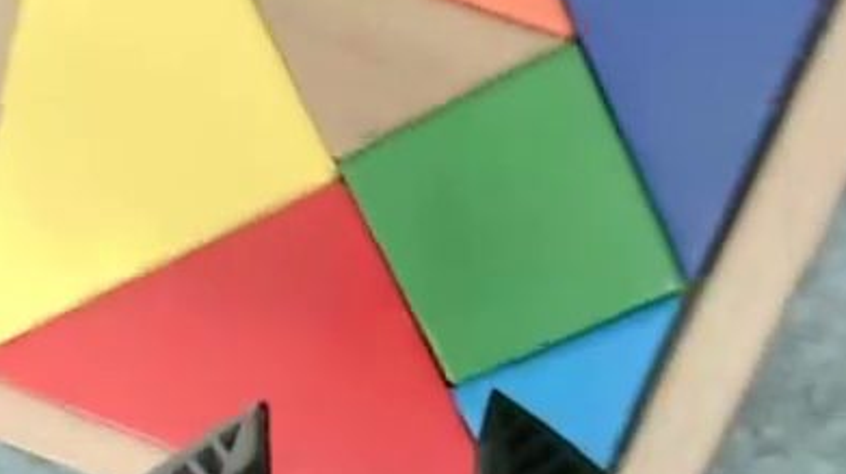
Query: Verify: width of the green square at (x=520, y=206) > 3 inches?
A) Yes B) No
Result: B
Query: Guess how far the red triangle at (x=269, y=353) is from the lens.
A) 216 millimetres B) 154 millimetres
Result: B
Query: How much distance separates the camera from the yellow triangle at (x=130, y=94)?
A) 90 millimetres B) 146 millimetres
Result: B
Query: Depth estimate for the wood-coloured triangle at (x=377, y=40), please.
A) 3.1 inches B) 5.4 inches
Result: B
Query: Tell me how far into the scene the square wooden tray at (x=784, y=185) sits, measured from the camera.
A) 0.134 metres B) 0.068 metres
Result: A
